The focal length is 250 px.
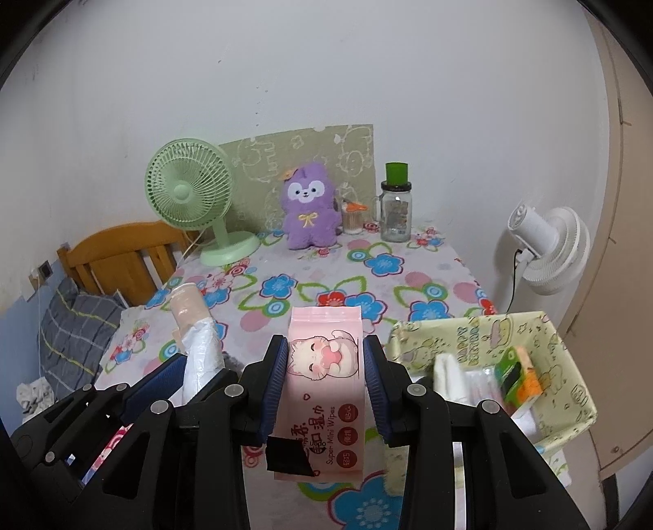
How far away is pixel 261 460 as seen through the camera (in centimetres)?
21.6

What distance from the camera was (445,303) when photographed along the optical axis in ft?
1.294

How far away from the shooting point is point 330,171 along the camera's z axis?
25.32 inches

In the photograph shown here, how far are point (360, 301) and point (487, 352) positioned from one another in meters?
0.232

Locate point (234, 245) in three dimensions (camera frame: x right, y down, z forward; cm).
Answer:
(-23.6, -8.9, 63.1)

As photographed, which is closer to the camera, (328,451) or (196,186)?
(328,451)

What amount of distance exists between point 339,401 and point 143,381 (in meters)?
0.101

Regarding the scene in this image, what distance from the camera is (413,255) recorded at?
0.536m

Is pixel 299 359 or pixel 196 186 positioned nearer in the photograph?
pixel 299 359

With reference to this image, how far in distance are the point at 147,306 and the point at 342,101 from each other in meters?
0.696

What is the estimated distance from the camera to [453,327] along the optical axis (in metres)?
0.229

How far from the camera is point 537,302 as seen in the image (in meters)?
0.869

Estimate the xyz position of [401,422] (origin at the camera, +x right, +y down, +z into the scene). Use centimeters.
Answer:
(2.4, 4.5, 6.7)

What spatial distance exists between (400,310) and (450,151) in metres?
0.510

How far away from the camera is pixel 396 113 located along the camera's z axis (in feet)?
1.766

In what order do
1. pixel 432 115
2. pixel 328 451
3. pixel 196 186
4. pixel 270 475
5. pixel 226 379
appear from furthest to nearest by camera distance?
1. pixel 432 115
2. pixel 196 186
3. pixel 270 475
4. pixel 226 379
5. pixel 328 451

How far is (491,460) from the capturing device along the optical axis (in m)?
0.042

